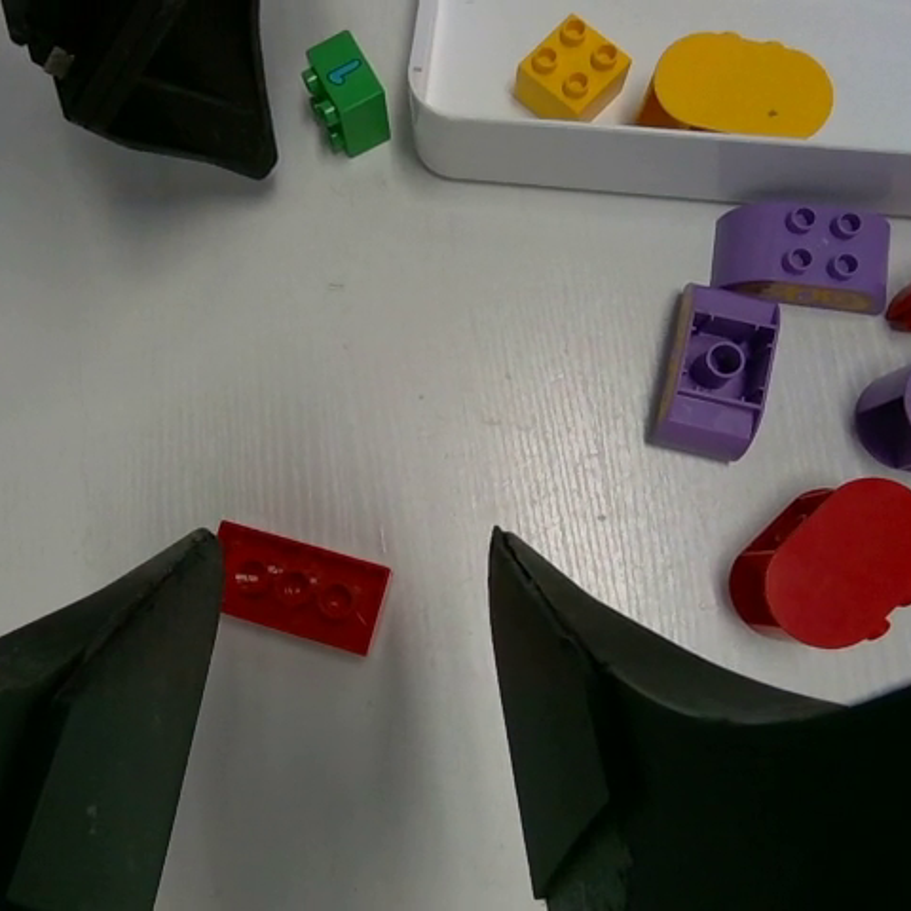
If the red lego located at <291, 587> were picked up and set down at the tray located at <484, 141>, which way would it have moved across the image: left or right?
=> right
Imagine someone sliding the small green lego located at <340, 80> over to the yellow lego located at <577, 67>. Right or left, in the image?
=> right
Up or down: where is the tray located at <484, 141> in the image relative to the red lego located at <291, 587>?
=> up
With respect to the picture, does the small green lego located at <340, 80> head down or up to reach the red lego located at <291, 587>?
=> down
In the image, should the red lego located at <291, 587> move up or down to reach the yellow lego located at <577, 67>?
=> up
